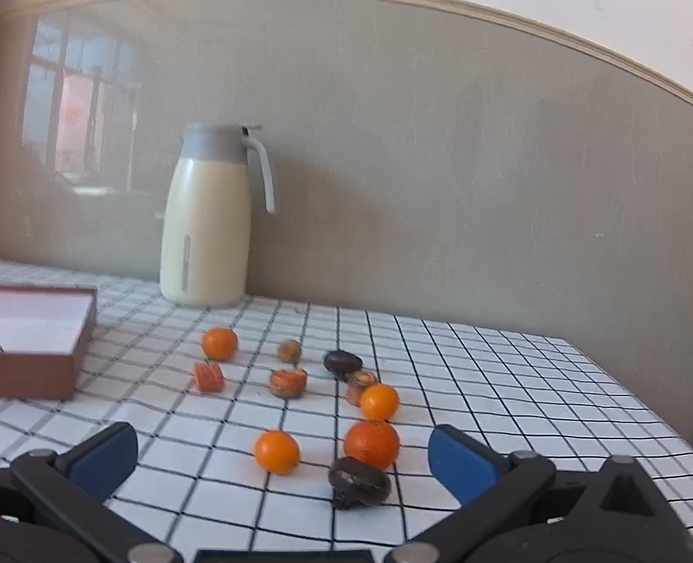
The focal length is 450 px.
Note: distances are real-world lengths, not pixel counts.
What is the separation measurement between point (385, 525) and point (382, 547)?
22 mm

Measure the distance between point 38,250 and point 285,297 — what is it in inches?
20.29

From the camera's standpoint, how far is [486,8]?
689 millimetres

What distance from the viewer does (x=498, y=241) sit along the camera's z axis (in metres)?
0.768

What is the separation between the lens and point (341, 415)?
0.408m

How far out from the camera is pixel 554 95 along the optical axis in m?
0.721

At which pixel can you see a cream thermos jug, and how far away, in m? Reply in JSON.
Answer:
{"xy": [209, 232], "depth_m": 0.620}

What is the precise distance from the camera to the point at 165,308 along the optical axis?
0.621 meters

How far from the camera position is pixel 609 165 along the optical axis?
744 millimetres

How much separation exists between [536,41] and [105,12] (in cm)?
81.6

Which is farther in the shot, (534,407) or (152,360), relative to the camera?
(534,407)

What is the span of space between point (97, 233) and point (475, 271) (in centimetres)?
69.7

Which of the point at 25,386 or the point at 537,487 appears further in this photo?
the point at 25,386

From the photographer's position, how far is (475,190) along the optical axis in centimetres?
75.2

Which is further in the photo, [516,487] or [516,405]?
[516,405]

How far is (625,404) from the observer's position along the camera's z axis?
20.37 inches

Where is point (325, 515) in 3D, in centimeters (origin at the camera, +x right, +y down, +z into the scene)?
(-1.0, 15.3, 26.5)

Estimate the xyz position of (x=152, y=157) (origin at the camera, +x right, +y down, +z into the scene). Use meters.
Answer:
(-0.339, -0.229, 0.728)
